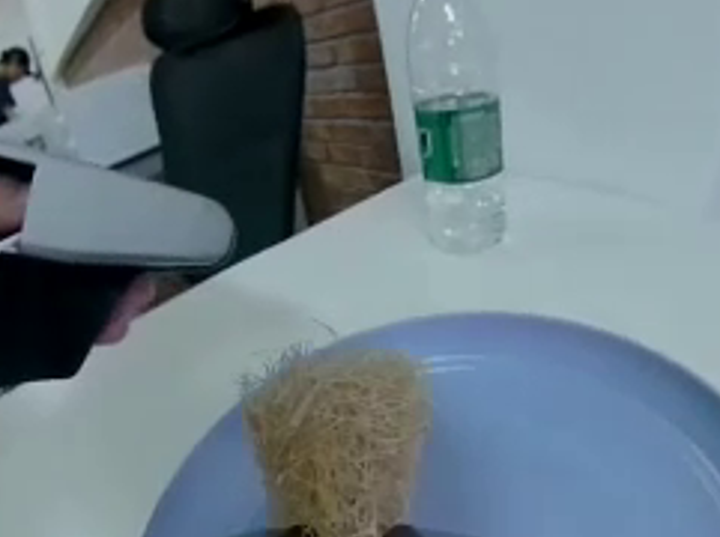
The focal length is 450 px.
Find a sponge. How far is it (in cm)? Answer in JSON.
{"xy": [333, 425], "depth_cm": 10.1}
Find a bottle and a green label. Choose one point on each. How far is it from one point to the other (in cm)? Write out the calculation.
Bottle: pixel (446, 49), depth ≈ 28.1 cm
Green label: pixel (461, 135), depth ≈ 29.9 cm
Difference in the image plane ≈ 5.8 cm
Depth difference = 29.9 - 28.1 = 1.8 cm
Distance = √(difference in the image plane² + depth difference²) = √(5.8² + 1.8²) = 6.1 cm
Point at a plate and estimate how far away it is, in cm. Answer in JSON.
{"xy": [572, 443], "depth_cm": 19.2}
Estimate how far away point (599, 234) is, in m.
0.34
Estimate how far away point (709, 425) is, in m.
0.15
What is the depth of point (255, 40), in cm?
62.3
